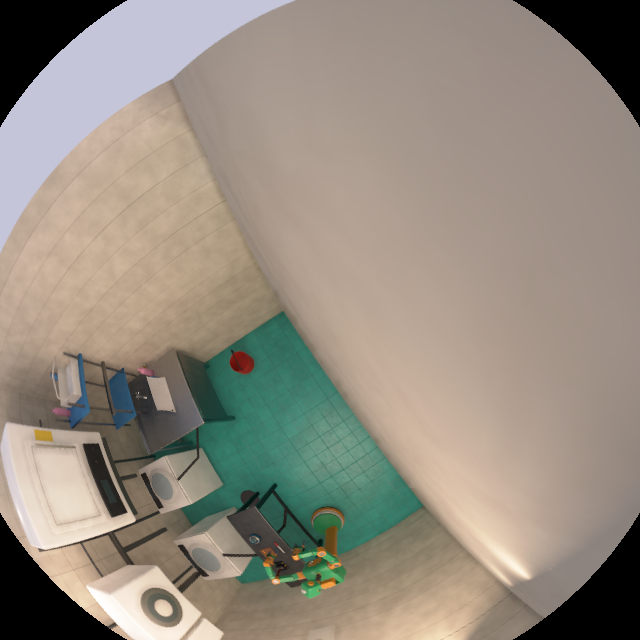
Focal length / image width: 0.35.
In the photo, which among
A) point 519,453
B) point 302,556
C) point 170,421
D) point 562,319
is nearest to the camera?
point 562,319

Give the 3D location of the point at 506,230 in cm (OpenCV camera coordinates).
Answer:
(8.9, -4.3, 7.5)

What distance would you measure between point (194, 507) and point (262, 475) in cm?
140.1

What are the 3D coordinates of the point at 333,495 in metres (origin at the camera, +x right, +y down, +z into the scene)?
(0.171, 2.227, 2.251)

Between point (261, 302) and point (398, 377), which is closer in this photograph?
point (398, 377)

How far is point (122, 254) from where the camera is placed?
108.0 centimetres

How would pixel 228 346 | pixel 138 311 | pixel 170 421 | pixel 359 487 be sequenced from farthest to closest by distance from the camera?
pixel 228 346
pixel 359 487
pixel 170 421
pixel 138 311

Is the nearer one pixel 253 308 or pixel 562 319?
pixel 562 319

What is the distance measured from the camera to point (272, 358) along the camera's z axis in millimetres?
2961

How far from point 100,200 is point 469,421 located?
5.621 ft

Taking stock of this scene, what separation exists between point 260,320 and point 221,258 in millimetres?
1383

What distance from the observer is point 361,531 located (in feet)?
6.586

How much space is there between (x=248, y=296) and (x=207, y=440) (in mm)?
2112

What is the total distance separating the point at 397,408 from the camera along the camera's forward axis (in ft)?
1.555

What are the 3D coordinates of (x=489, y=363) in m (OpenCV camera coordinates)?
(0.127, 0.033, 0.134)

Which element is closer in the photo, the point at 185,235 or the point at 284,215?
the point at 284,215

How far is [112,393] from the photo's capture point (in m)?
1.736

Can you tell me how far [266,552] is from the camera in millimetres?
1340

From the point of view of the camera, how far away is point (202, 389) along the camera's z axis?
2.292 metres

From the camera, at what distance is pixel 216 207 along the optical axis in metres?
1.339

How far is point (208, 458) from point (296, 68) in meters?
3.565

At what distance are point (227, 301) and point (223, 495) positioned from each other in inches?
105.41

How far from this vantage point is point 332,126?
12.8 cm
